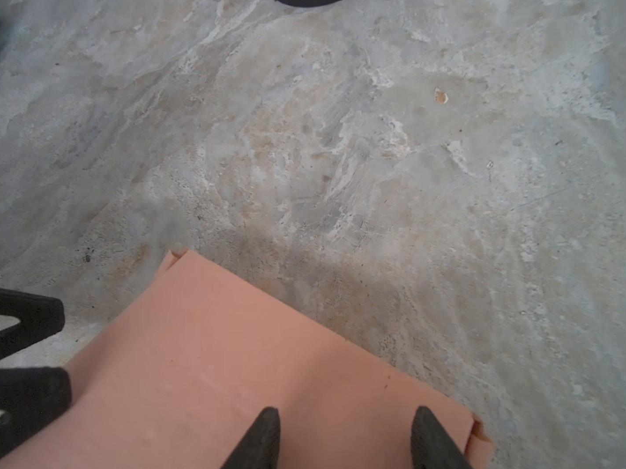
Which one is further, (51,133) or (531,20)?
(51,133)

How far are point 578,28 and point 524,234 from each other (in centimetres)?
13.4

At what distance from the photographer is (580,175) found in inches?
5.85

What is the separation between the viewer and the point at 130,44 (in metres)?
0.305

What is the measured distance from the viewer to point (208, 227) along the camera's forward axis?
0.682 ft

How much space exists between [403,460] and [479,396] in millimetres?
61

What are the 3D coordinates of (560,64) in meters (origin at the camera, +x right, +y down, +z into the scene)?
(0.151, -0.096, 0.173)

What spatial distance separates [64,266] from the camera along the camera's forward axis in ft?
0.766

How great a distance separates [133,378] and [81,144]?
231mm

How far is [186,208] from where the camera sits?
8.62 inches

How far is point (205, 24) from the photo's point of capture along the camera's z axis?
284 millimetres

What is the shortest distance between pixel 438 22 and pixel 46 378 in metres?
0.276

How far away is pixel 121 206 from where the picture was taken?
237 mm

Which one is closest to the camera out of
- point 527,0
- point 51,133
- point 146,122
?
point 527,0

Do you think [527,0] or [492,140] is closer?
[492,140]

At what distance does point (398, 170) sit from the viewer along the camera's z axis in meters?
0.181

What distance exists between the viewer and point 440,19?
211mm

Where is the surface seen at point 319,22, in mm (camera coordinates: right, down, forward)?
(7, -155, 245)

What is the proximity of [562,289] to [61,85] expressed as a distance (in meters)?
0.427

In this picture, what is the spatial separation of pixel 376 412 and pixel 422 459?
0.027 metres

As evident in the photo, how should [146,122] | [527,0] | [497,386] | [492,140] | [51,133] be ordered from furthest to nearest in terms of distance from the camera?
[51,133]
[146,122]
[527,0]
[492,140]
[497,386]

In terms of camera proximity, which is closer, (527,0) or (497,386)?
(497,386)

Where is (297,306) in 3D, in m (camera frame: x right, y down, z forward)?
(-0.008, 0.040, 0.170)
